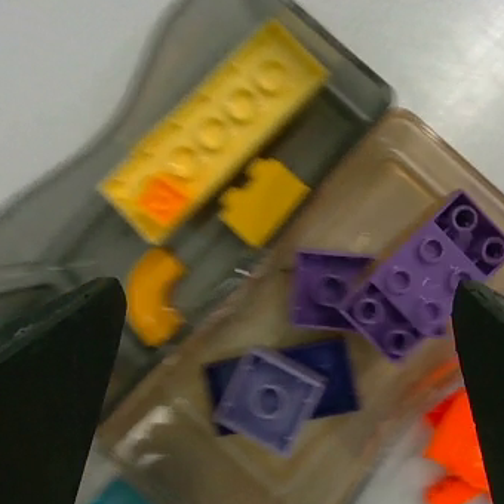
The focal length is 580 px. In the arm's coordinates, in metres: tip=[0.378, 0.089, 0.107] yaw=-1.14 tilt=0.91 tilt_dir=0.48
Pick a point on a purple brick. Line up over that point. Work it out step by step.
Purple brick: pixel (272, 395)
Where the gripper would land: (308, 274)
Offset right in the picture ~ -0.015 m
Offset up in the picture ~ -0.046 m
Picture right, in the arm's axes = (cos(yaw), sin(yaw)) = (cos(-1.14), sin(-1.14)) = (0.418, -0.909)
Picture up, in the arm's axes = (-sin(yaw), cos(yaw)) = (0.909, 0.418)
Move = offset right * picture right + offset up * picture up = -0.015 * (0.418, -0.909) + (-0.046) * (0.909, 0.418) = (-0.048, -0.006) m
Target = tip + move = (0.378, 0.089) + (-0.048, -0.006) = (0.330, 0.083) m
Distance to move = sqrt((-0.048)**2 + (-0.006)**2) = 0.048 m
Lined up before moving (within 0.02 m)? 0.048 >= 0.02, so no
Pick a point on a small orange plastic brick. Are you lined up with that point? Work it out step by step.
Small orange plastic brick: pixel (446, 494)
Where the gripper would land: (308, 274)
Offset right in the picture ~ 0.058 m
Offset up in the picture ~ -0.095 m
Picture right, in the arm's axes = (cos(yaw), sin(yaw)) = (cos(-1.14), sin(-1.14)) = (0.418, -0.909)
Picture up, in the arm's axes = (-sin(yaw), cos(yaw)) = (0.909, 0.418)
Move = offset right * picture right + offset up * picture up = 0.058 * (0.418, -0.909) + (-0.095) * (0.909, 0.418) = (-0.062, -0.092) m
Target = tip + move = (0.378, 0.089) + (-0.062, -0.092) = (0.316, -0.003) m
Distance to move = sqrt((-0.062)**2 + (-0.092)**2) = 0.111 m
Lined up (within 0.02 m)? 0.111 >= 0.02, so no
